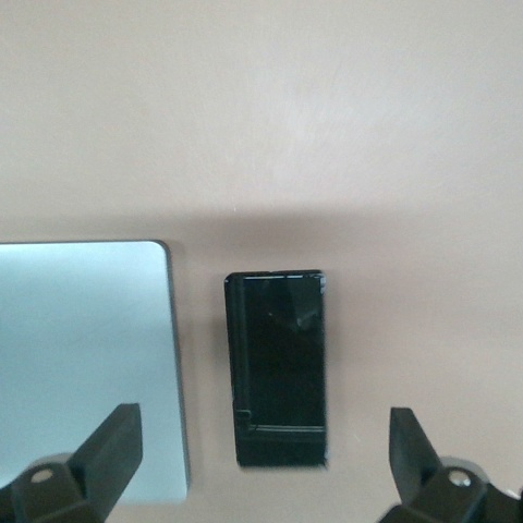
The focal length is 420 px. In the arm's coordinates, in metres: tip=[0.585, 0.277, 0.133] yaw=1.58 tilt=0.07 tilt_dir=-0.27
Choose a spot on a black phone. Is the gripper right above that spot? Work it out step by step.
Black phone: pixel (275, 309)
Spot straight below the gripper: (284, 314)
Offset right in the picture ≈ -0.006 m
Offset up in the picture ≈ 0.003 m
Picture right, in the arm's axes = (cos(yaw), sin(yaw)) = (cos(1.58), sin(1.58)) = (-0.009, 1.000)
Picture up, in the arm's axes = (-sin(yaw), cos(yaw)) = (-1.000, -0.009)
Move = offset right · picture right + offset up · picture up = -0.006 · (-0.009, 1.000) + 0.003 · (-1.000, -0.009) = (-0.003, -0.006) m
Target = tip + move = (0.585, 0.277) + (-0.003, -0.006) = (0.582, 0.271) m
Length of the move = √((-0.003)² + (-0.006)²) = 0.007 m
Lined up (within 0.02 m)? 0.007 < 0.02, so yes
